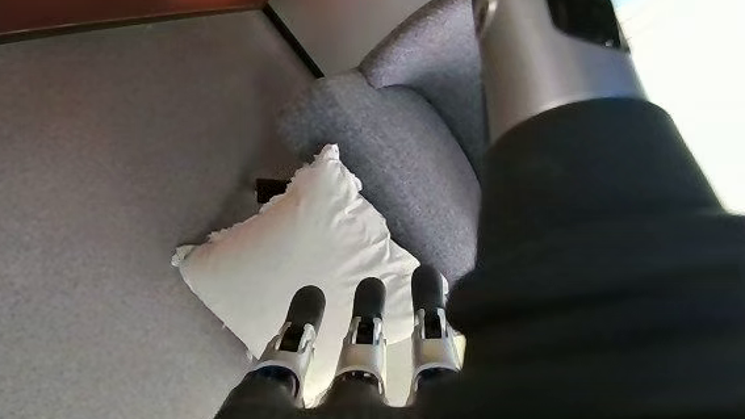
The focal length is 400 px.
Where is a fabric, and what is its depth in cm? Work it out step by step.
Pixel: (319, 237)
Endpoints: (235, 332), (386, 228)
Size in pixels = √((386 − 235)² + (332 − 228)²) = 183 px
Real size ≈ 32.4 cm
Distance = focal length × real size ÷ size in pixels = 400 × 32.4 ÷ 183 = 70.8 cm
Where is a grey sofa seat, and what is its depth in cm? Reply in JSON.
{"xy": [402, 113], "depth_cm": 96.2}
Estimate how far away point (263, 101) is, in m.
1.164
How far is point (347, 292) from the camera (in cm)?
69.2
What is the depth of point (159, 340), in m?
0.675
